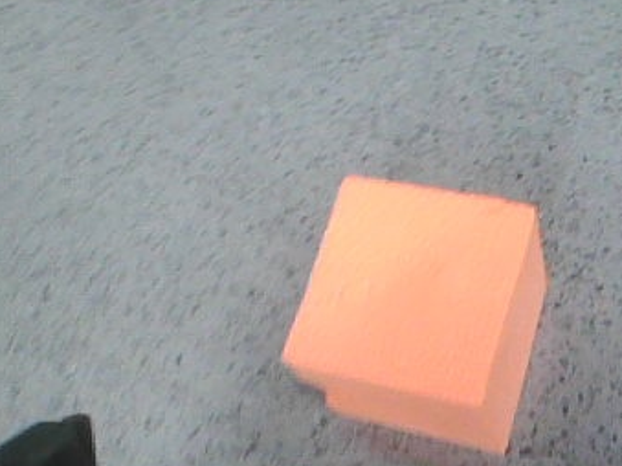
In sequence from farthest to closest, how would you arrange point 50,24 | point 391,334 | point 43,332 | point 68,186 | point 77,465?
point 50,24, point 68,186, point 43,332, point 391,334, point 77,465

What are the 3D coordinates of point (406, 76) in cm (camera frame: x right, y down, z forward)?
(3.8, -6.3, 36.0)

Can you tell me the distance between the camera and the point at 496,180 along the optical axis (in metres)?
0.33

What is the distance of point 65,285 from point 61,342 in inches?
0.93

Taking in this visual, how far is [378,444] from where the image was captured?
0.974ft

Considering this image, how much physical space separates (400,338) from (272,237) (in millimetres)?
111

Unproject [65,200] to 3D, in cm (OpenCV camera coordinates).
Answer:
(-9.9, -1.3, 38.0)

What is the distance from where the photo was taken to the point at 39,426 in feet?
0.33

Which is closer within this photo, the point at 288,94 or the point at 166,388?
the point at 166,388

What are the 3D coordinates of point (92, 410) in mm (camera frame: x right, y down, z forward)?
(-78, 64, 334)

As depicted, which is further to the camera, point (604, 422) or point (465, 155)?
point (465, 155)

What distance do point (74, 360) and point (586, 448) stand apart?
189 millimetres

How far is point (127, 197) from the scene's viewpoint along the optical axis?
37.3 centimetres

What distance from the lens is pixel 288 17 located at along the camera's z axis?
1.281 feet

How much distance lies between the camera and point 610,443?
27.5 centimetres

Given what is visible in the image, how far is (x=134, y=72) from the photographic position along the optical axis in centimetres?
40.1

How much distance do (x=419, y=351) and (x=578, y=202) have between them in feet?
0.35

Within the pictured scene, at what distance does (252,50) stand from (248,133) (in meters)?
0.04

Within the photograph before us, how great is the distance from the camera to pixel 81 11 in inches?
16.79

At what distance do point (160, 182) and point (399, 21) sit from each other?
0.12m

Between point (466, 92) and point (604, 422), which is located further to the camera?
point (466, 92)

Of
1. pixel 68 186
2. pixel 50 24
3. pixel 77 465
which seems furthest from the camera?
pixel 50 24

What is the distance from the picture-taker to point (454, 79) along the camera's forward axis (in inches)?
13.86
